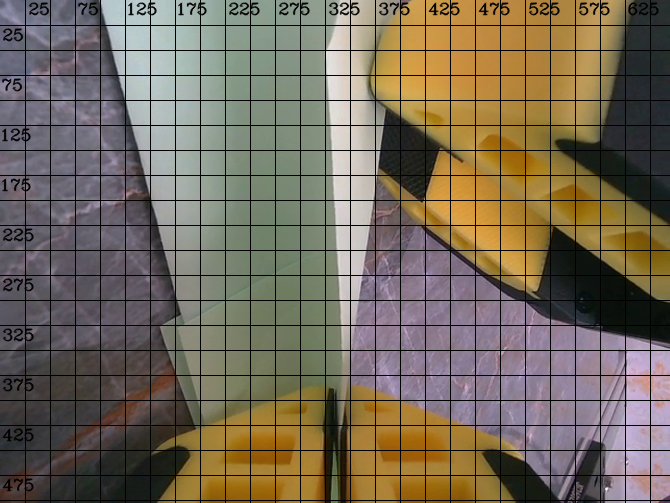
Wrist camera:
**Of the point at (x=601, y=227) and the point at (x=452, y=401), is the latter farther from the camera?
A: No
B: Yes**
B

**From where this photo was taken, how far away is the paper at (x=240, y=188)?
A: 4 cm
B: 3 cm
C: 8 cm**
C

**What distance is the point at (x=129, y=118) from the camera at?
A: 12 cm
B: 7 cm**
B

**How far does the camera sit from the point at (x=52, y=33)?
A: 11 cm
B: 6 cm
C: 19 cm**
B

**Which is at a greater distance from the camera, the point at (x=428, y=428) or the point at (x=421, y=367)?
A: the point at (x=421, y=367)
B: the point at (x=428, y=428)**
A

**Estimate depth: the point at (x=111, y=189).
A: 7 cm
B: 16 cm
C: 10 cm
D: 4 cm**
A

